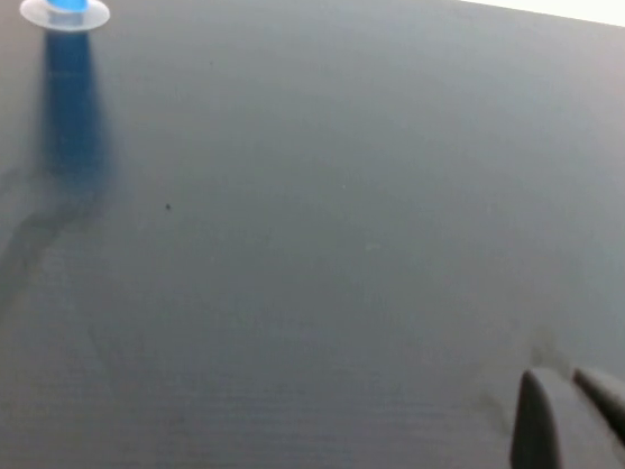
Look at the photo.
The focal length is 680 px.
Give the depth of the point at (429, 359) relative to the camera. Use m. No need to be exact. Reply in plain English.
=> Somewhere near 0.27 m.
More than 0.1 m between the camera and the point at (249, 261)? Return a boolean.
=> True
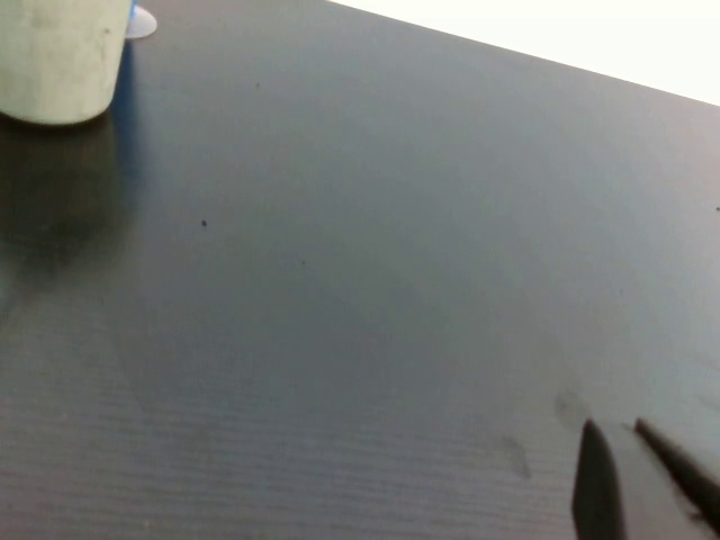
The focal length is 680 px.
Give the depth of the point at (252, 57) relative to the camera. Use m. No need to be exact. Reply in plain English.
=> Somewhere near 0.44 m.
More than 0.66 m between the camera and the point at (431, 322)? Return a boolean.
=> False
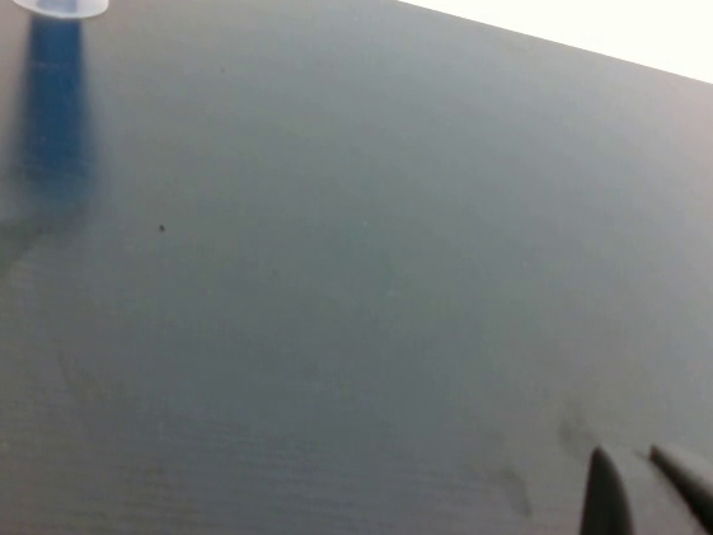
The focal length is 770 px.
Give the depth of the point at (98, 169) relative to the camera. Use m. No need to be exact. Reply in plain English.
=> Somewhere near 0.32 m.
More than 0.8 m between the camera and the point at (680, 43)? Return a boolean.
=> False
